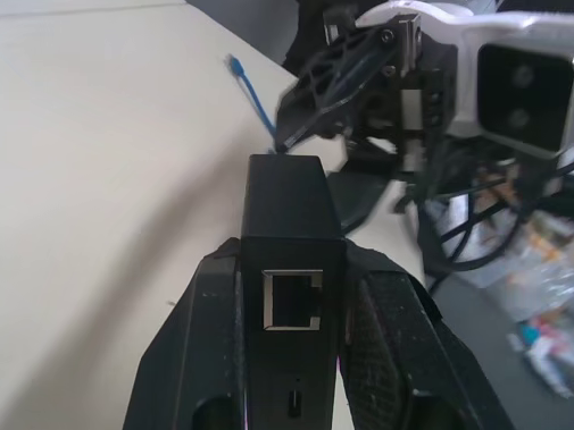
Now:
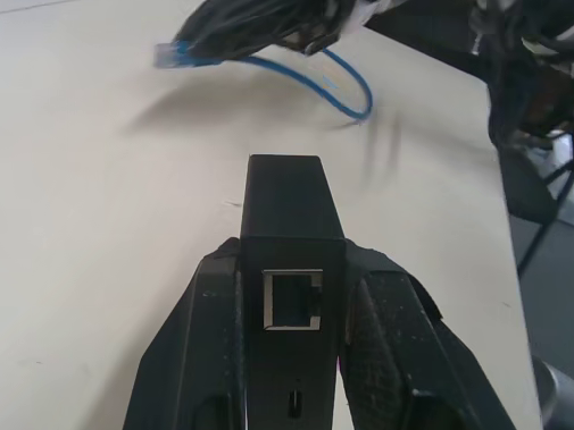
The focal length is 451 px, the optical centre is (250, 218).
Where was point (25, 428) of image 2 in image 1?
out of view
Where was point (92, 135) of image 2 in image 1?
[17, 198]
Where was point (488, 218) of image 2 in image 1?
hidden
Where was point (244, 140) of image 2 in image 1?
[186, 213]
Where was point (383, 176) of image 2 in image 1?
hidden
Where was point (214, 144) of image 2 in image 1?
[154, 217]
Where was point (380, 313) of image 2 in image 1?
on the gripper
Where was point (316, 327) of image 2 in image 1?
moved
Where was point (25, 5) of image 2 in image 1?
out of view
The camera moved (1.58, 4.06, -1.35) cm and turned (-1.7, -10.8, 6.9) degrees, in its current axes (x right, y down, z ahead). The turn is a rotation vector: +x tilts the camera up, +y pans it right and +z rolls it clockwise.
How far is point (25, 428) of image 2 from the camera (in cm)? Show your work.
In image 1: out of view, so can't triangulate
Estimated depth ≈ 13.3 cm
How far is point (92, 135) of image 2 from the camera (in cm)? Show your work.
In image 1: (17, 198)
Lens distortion: small
Corrected for the turn = (17, 198) rotated by (1.7, 10.8, -6.9) degrees = (114, 208)
Shift in y = 208 - 135 = 73 px
Pixels from centre = 208 - 218 = -10 px
Depth = (focal length · move down - pixels from centre · move ahead) / shift = (451 · 4.06 - (-10) · (-1.35)) / 73 = (1831.06 - 13.5) / 73 = 1817.56 / 73 = 24.9 cm
